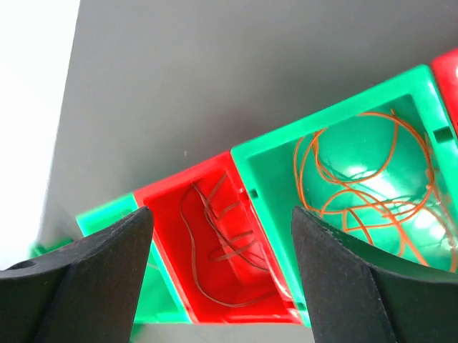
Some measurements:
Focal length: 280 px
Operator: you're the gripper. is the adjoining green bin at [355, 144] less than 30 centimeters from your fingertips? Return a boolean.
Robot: True
